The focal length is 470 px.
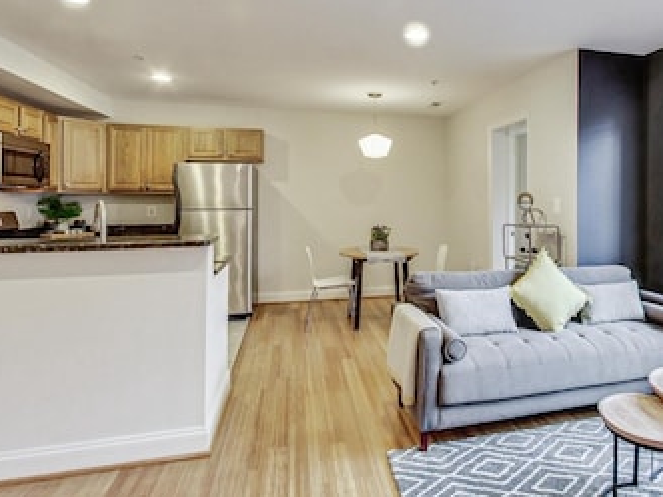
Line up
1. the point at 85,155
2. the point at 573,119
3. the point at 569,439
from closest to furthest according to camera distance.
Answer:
the point at 569,439, the point at 573,119, the point at 85,155

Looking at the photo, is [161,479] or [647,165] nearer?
[161,479]

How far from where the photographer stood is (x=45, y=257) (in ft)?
8.67

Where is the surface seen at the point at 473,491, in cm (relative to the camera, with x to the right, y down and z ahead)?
(67, 111, 212)

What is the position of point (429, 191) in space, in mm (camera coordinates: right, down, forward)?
(1443, -807, 6501)

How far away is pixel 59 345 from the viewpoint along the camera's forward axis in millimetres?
2656

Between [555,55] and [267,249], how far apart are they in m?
4.20

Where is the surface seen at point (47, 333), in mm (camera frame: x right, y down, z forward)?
(-1289, 398, 2649)

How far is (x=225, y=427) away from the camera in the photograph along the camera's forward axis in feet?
9.89

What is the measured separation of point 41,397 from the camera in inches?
105

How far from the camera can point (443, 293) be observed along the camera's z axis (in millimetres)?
2954

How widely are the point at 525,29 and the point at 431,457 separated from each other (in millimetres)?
2833

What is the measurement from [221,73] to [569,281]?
11.9ft

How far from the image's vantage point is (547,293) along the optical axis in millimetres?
2920

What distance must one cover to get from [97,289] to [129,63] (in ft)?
8.79

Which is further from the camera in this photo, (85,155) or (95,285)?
(85,155)

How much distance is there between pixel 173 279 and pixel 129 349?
397mm

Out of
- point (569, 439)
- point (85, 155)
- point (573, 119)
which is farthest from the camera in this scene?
point (85, 155)

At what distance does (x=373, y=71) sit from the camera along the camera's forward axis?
432 cm

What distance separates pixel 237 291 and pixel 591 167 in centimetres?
392

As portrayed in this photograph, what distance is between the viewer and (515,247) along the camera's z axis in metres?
4.55

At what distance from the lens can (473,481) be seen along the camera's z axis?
7.21 feet

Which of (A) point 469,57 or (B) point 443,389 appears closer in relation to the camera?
(B) point 443,389
